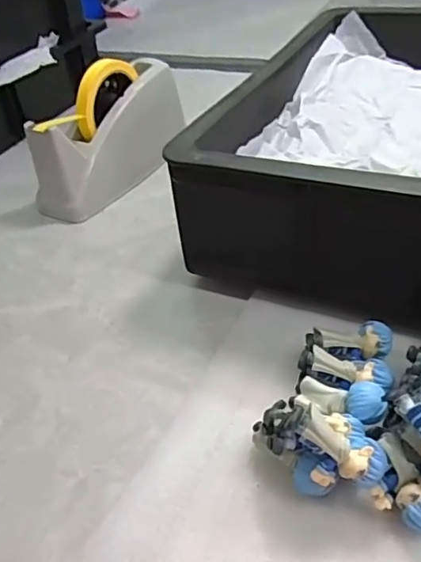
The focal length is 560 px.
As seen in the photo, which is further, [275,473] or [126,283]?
[126,283]

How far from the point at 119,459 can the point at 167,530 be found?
0.221 ft

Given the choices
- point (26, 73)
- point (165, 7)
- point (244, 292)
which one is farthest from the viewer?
point (165, 7)

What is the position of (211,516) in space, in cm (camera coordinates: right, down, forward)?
(0.1, 14.3, 33.1)

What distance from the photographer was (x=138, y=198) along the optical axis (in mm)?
645

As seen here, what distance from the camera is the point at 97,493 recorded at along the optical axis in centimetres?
35.8

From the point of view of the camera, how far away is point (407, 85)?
2.027 feet

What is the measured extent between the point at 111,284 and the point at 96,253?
0.059 metres

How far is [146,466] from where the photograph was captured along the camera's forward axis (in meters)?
0.370

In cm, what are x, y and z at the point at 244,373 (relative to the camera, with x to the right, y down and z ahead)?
(2.6, 7.1, 42.6)

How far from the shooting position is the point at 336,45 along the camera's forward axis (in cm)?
66.5

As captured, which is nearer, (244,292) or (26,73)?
(244,292)

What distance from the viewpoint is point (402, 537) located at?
0.309m

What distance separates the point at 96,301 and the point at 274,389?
19.9 centimetres

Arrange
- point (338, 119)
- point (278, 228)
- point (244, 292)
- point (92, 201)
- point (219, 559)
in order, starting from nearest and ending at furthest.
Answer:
point (219, 559) → point (278, 228) → point (244, 292) → point (338, 119) → point (92, 201)

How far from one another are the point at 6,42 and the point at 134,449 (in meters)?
0.918

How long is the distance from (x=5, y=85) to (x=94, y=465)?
56.0cm

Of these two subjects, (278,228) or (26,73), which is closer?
(278,228)

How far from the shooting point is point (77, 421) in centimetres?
41.0

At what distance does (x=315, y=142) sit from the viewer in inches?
21.31

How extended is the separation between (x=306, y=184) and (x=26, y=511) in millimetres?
289

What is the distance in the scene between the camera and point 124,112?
2.160ft

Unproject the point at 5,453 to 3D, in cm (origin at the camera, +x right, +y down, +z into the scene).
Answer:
(-14.6, 12.4, 39.2)
